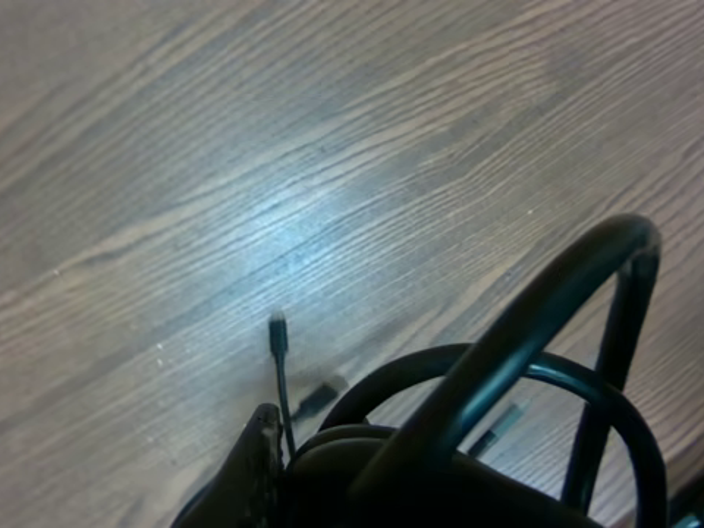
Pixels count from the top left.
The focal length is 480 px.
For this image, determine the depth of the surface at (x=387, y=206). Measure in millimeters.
It's about 354 mm away.
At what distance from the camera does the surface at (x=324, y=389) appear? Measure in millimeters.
Looks like 330 mm.
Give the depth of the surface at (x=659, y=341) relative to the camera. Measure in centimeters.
36.8 cm or so.
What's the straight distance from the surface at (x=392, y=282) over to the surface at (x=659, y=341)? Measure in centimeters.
It comes to 20.7 cm.
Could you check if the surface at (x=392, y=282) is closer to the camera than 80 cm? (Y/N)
Y
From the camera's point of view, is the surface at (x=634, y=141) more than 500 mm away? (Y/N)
N
